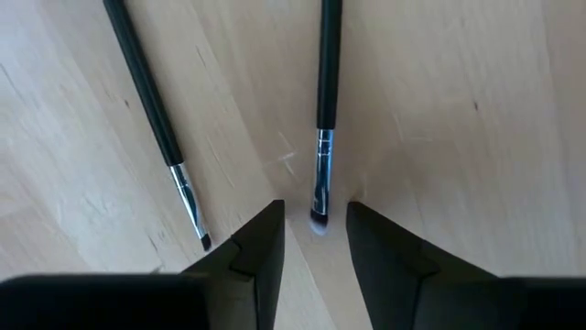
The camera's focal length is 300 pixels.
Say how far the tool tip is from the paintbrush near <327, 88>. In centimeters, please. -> 4.7 centimeters.
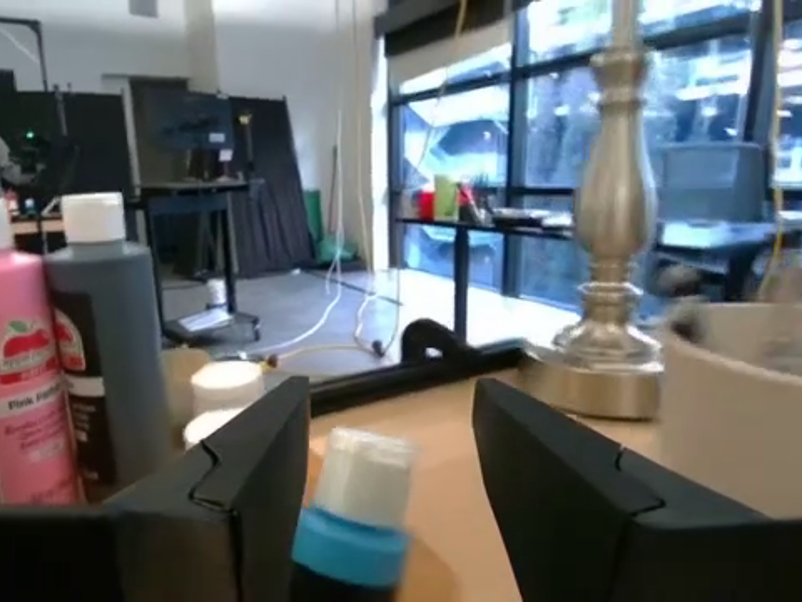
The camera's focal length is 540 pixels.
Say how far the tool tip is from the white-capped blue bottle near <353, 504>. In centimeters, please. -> 4.7 centimeters.
